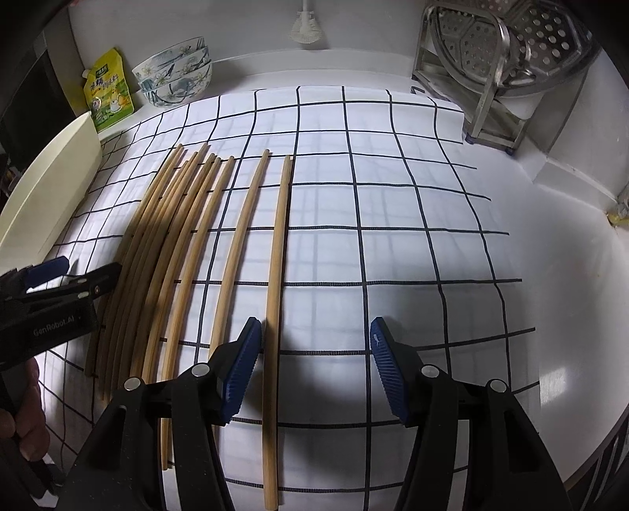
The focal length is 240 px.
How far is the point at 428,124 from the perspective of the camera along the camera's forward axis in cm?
19.7

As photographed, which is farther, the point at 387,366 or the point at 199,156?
the point at 199,156

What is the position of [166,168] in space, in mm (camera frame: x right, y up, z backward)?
(-147, 97, -190)

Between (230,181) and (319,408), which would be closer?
(319,408)

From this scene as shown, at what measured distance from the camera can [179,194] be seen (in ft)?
0.563

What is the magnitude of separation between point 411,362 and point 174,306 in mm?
132

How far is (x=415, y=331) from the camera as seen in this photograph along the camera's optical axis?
0.398ft

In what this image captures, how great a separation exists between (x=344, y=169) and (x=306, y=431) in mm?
178

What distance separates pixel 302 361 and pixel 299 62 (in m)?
0.433

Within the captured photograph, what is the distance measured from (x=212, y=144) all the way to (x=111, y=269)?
6.00 inches

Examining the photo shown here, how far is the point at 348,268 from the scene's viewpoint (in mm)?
140

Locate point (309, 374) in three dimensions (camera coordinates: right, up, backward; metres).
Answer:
(-0.003, -0.054, -0.114)

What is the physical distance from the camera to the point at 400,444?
0.094m

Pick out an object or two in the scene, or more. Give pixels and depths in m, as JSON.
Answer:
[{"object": "outermost bamboo chopstick", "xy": [275, 283], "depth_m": 0.136}]

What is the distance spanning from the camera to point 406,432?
9.7cm

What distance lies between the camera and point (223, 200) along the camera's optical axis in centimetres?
16.8

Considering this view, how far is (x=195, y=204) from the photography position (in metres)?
0.164

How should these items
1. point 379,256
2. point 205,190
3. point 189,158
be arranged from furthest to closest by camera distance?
point 189,158, point 205,190, point 379,256
